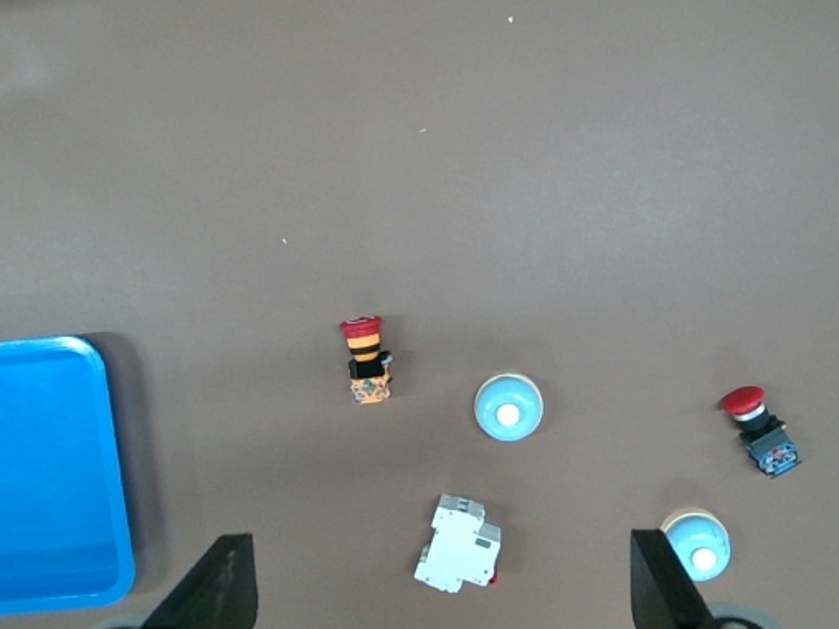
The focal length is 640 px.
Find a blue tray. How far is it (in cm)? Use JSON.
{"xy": [42, 543], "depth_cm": 63.7}
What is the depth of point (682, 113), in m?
0.579
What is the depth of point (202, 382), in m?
0.620
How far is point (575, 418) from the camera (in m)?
0.608
